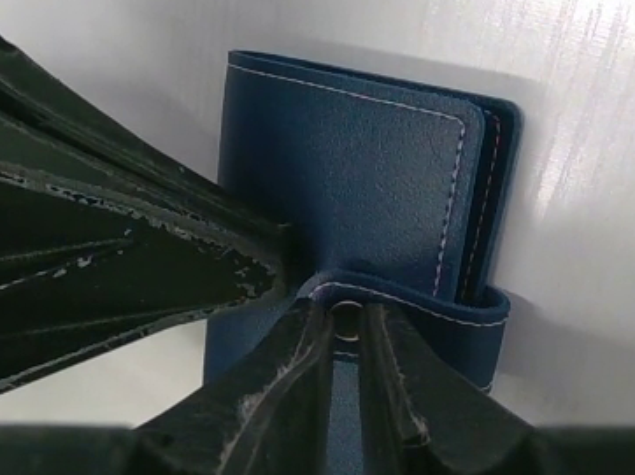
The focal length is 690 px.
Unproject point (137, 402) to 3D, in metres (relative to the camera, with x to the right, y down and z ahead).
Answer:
(-0.063, 0.058, 0.248)

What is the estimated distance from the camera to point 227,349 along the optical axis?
0.622 feet

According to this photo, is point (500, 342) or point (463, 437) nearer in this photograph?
point (463, 437)

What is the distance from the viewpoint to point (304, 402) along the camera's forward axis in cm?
9.6

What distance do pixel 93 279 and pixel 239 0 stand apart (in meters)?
0.085

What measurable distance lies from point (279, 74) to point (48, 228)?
6.3 centimetres

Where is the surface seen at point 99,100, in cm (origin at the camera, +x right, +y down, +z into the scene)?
(-7.2, -4.5, 23.1)

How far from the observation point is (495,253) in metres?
0.153

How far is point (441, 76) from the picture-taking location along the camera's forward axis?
6.05 inches

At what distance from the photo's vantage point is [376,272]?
157 mm

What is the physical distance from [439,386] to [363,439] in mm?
63

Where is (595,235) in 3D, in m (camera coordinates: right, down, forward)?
(0.057, 0.000, 0.139)

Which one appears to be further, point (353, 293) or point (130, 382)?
point (130, 382)

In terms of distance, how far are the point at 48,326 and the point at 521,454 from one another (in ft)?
0.474

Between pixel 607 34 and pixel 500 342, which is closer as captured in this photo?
pixel 607 34

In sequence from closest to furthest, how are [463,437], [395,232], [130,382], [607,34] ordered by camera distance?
[463,437], [607,34], [395,232], [130,382]

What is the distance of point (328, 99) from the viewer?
0.515 feet

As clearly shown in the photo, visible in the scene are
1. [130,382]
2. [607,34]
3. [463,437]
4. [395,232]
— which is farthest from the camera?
[130,382]

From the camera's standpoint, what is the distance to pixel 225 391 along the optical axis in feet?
0.298

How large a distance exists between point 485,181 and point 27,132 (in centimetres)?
9.2

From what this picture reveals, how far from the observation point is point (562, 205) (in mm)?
142

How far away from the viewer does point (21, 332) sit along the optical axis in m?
0.158
